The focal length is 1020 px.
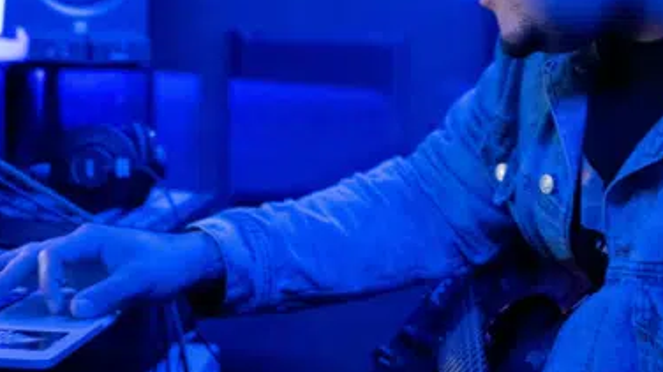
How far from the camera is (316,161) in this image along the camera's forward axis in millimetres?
2404

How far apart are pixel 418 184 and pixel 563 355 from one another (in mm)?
405

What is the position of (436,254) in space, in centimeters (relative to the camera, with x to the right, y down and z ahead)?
(13, 9, 131)

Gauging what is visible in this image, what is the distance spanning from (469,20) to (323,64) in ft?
1.17

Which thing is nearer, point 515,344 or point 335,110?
point 515,344

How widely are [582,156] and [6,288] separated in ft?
2.09

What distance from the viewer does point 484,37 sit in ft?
7.85

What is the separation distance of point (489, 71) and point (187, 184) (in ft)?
3.52

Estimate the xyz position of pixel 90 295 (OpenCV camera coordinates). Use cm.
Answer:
(-25, 11, 104)

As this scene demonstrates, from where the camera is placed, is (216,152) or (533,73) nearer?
(533,73)

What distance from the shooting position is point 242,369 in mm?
2416

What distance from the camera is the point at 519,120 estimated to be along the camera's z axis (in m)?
1.29

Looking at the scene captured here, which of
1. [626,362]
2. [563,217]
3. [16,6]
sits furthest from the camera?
[16,6]

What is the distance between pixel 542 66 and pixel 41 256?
627 millimetres

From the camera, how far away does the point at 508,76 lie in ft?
4.32

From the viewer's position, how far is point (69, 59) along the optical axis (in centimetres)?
186

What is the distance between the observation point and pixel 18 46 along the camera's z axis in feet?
6.07

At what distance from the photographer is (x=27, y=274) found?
109cm

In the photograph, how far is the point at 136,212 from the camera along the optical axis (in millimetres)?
1637

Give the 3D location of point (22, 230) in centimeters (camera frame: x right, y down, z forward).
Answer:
(-45, 6, 146)

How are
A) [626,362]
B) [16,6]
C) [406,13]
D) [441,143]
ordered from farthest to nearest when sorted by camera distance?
[406,13]
[16,6]
[441,143]
[626,362]

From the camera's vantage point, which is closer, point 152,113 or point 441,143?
point 441,143

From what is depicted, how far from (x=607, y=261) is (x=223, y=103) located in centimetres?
143
